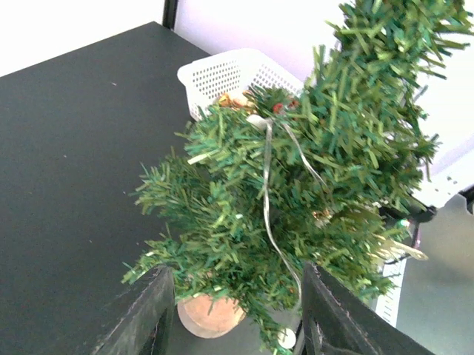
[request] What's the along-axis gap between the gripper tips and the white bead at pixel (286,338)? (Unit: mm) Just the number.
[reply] 94
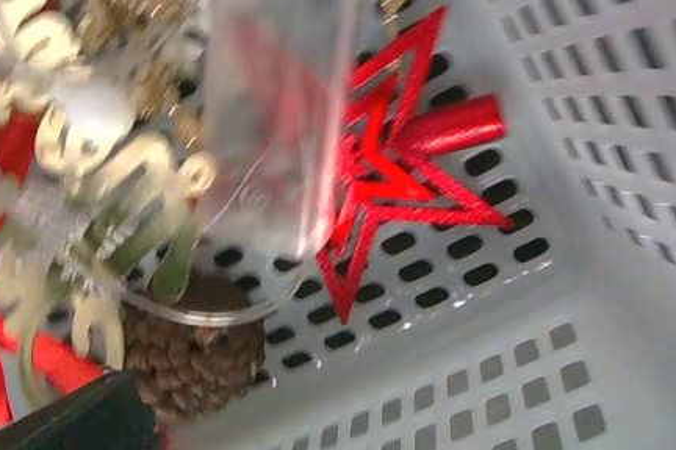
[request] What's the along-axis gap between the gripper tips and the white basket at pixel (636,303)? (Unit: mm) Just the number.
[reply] 70
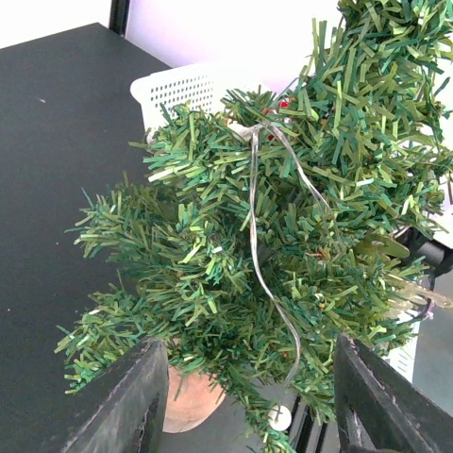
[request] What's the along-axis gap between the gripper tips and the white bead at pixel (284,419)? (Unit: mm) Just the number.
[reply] 95
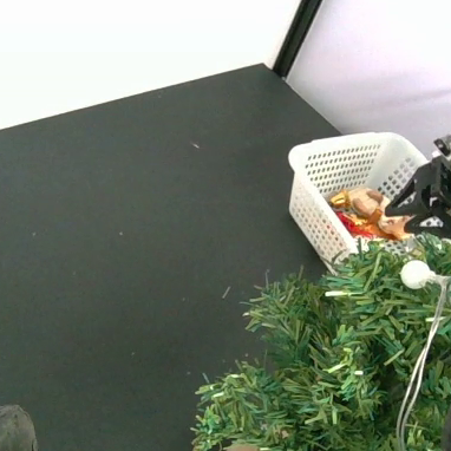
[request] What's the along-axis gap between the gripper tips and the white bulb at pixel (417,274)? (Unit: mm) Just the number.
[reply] 152
